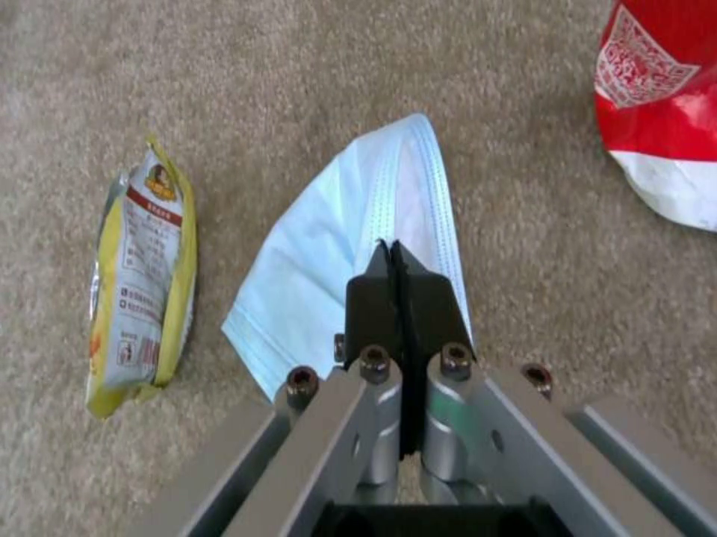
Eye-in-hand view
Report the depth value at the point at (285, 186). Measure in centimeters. About 20.7 centimeters from the camera.
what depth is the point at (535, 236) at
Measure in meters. Roughly 0.172 meters.
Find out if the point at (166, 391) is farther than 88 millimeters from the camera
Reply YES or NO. YES
